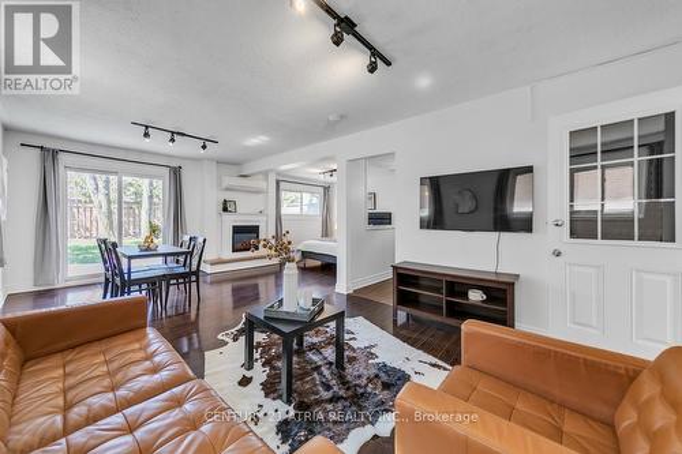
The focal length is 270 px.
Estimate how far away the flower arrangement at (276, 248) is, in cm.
214.1
